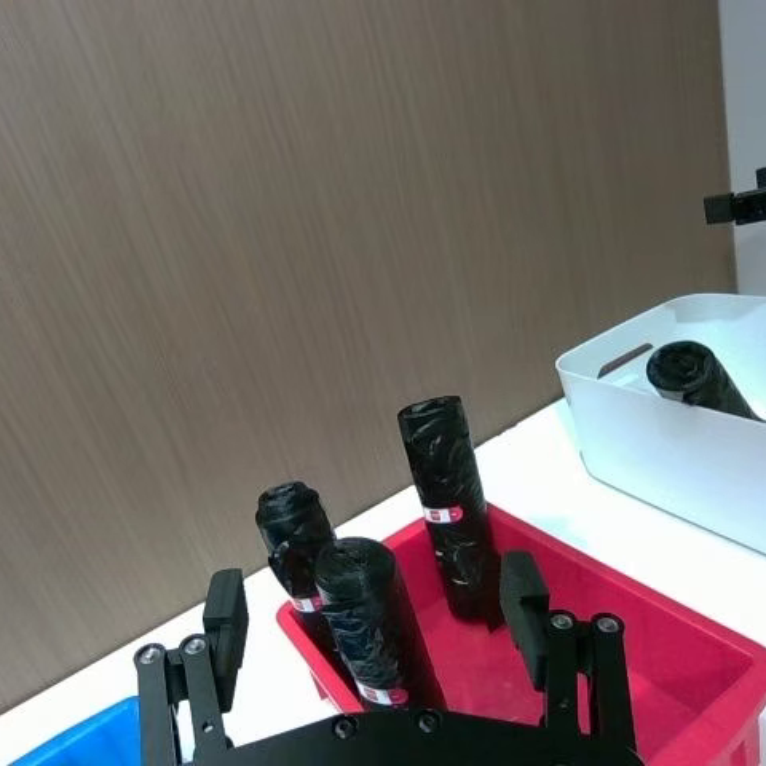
Is the tall black roll located at [434, 430] small enough across to fit a 0.025 meters opening?
1) Yes
2) No
2
What is the longest dimension of the tall black roll located at [434, 430]?
1) 0.076 meters
2) 0.351 meters
3) 0.035 meters
4) 0.163 meters
4
Along the viewing direction, how far away is the tall black roll located at [434, 430]?
1) 0.420 meters
2) 0.200 meters
3) 0.096 meters
4) 0.046 meters
1
